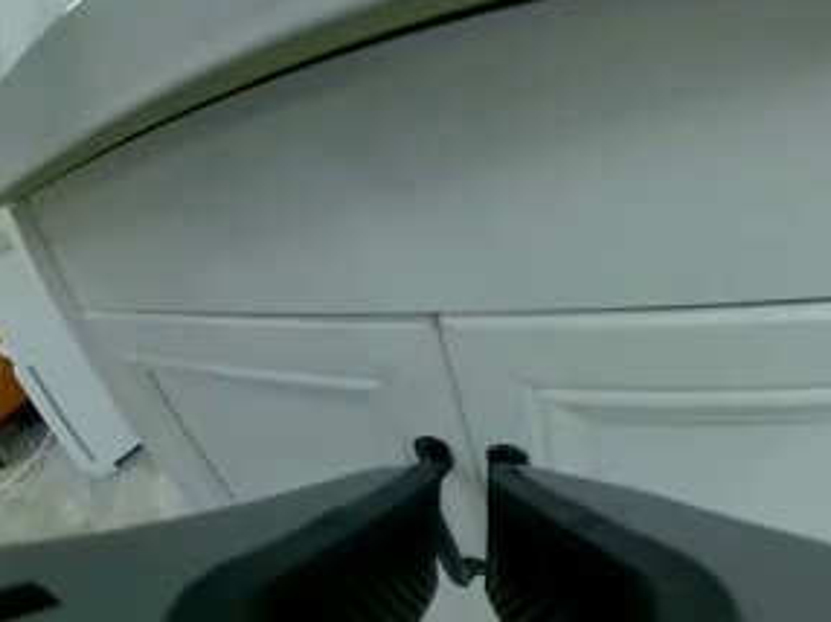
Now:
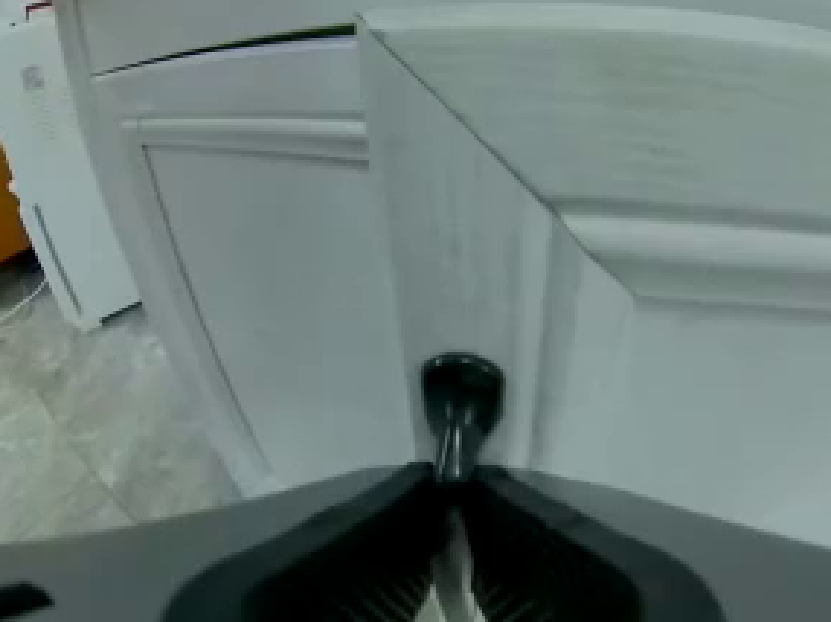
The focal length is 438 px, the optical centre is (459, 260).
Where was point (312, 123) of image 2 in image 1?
[312, 374]
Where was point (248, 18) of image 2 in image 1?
[231, 294]
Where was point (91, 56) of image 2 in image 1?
[74, 293]
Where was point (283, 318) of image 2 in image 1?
hidden
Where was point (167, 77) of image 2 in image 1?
[162, 325]
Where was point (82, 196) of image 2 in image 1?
[72, 346]
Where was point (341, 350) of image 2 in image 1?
hidden
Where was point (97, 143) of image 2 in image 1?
[100, 360]
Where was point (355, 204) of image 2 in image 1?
[365, 429]
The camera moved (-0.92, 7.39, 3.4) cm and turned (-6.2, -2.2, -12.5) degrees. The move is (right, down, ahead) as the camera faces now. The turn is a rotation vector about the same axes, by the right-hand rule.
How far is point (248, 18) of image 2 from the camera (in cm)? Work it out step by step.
Same point in image 1: (231, 294)
Lens distortion: too large to triangulate
Depth by eye ≈ 16.0 cm
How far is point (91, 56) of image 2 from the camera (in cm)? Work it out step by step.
Same point in image 1: (74, 293)
Lens distortion: too large to triangulate
Depth by eye ≈ 23.0 cm
